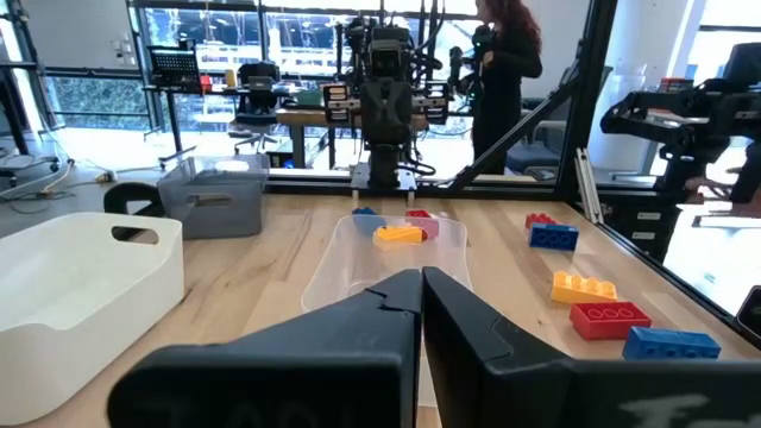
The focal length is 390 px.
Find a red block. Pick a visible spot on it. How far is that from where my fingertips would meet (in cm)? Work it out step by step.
Where the fingertips would meet: at (420, 284), depth: about 11.0 cm
Red block: at (603, 320), depth: about 37.4 cm
Forward = object depth - fingertip depth = 37.4 - 11.0 = 26.4 cm
Right of the fingertips: about 20.5 cm
Down from the fingertips: about 8.2 cm
Distance = sqrt(forward^2 + right^2 + down^2) = sqrt(26.4^2 + 20.5^2 + 8.2^2) = 34.4 cm
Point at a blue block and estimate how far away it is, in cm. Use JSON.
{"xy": [654, 344], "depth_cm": 33.4}
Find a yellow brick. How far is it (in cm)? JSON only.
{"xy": [574, 290], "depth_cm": 43.1}
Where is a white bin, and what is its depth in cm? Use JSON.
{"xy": [90, 287], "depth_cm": 41.4}
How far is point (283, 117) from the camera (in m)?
2.040
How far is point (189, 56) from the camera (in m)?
3.535
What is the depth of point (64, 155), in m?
3.655
